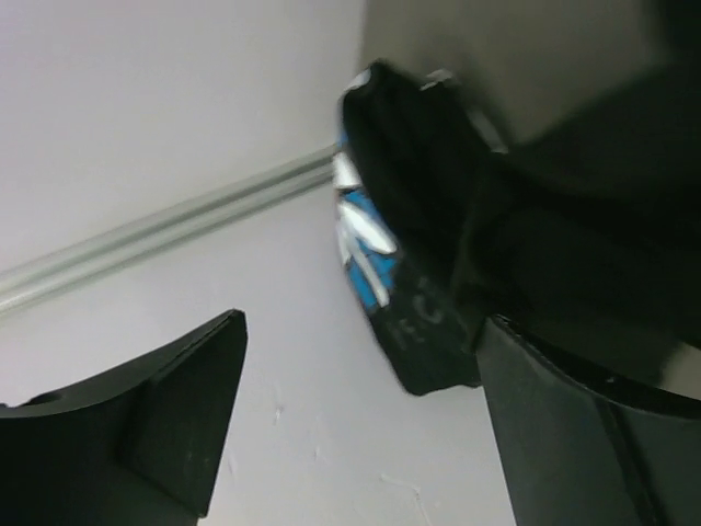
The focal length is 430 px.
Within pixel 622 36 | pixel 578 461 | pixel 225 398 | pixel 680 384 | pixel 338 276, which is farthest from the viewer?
pixel 338 276

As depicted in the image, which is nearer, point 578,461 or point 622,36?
point 578,461

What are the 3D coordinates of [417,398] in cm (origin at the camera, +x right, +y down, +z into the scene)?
(6.2, 13.4, 42.6)

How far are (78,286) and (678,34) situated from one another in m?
0.489

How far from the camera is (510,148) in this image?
0.811 ft

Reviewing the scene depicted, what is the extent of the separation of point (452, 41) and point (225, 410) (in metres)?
0.238

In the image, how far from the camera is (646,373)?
0.192m

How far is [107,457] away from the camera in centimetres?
7.0

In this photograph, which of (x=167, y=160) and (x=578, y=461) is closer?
(x=578, y=461)

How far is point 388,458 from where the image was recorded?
405 mm

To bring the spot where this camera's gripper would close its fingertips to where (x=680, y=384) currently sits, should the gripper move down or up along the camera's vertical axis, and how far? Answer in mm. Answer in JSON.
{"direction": "down", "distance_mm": 39}

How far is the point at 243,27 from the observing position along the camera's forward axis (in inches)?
11.73

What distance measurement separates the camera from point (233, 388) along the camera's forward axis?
0.448 feet

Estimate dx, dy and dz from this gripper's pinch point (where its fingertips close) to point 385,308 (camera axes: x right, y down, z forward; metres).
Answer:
(0.024, 0.020, 0.225)

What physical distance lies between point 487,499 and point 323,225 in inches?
12.56

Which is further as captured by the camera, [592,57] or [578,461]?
[592,57]

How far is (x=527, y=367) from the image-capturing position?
102 millimetres

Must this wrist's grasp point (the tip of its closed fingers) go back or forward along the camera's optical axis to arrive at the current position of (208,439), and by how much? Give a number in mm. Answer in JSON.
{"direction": "back", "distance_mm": 35}

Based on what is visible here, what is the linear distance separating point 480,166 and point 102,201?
331 millimetres

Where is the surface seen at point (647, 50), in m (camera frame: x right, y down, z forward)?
(0.108, -0.078, 0.156)

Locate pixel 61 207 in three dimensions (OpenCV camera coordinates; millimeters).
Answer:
(-253, -48, 364)

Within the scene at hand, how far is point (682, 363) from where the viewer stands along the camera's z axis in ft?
0.653

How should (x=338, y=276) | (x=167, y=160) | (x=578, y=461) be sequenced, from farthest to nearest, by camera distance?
(x=338, y=276), (x=167, y=160), (x=578, y=461)

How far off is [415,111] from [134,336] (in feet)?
1.150

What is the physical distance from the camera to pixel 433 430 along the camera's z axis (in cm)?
41.7

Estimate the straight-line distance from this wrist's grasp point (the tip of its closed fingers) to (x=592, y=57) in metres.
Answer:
0.147

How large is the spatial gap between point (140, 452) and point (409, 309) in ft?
0.858
